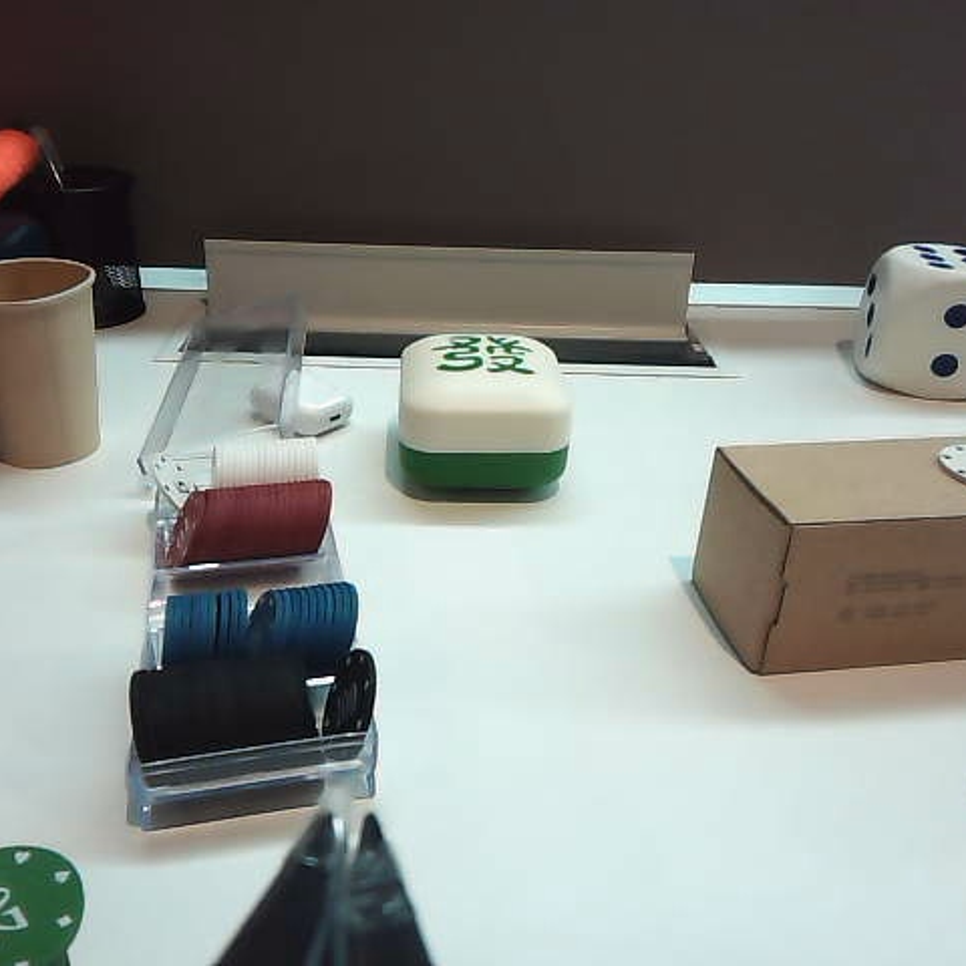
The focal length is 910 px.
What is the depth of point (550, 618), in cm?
38.2
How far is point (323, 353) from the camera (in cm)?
64.9
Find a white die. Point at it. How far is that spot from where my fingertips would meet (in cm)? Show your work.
Where the fingertips would meet: pixel (342, 851), depth: about 9.5 cm
White die: pixel (940, 331), depth: about 57.2 cm
Ahead = object depth - fingertip depth = 57.2 - 9.5 = 47.7 cm
Right of the fingertips: about 32.6 cm
Down from the fingertips: about -13.4 cm
Total distance = sqrt(ahead^2 + right^2 + down^2) = sqrt(47.7^2 + 32.6^2 + (-13.4)^2) = 59.3 cm
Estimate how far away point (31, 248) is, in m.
0.570
